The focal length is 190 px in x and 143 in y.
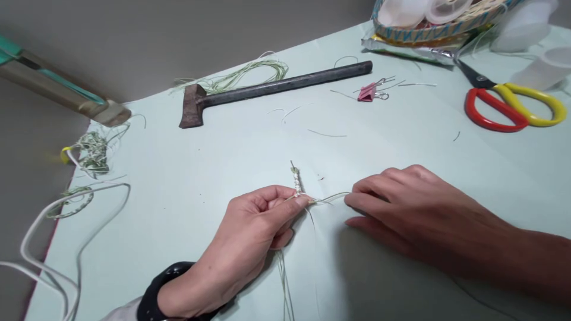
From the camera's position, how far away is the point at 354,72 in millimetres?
301

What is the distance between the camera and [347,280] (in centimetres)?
16.1

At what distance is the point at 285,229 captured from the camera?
0.181 meters

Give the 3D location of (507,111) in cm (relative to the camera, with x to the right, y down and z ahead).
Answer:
(26.6, -7.7, 22.3)

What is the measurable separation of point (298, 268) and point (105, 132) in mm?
472

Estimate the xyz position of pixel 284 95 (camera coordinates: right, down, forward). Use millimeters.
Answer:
(1, -141, 322)

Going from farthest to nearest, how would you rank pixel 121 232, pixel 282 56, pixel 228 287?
pixel 282 56
pixel 121 232
pixel 228 287

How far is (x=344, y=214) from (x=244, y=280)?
0.122 m

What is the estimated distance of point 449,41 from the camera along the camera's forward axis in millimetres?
273

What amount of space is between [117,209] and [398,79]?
0.486 metres

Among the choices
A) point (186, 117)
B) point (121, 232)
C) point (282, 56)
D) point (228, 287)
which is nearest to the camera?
point (228, 287)

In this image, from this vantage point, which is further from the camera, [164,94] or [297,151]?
[164,94]

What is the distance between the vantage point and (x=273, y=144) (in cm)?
27.2

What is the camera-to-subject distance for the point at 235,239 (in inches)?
5.34

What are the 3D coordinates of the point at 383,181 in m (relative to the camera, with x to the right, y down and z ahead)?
(0.085, 0.024, 0.157)

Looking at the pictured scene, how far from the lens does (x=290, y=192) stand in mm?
199

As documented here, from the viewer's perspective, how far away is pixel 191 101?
0.338 m

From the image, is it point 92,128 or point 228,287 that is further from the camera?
point 92,128

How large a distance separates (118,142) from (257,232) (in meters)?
0.378

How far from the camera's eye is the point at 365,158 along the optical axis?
0.753 ft

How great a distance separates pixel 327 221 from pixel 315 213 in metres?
0.017

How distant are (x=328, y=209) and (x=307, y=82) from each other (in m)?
0.262

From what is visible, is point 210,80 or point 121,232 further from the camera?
point 210,80
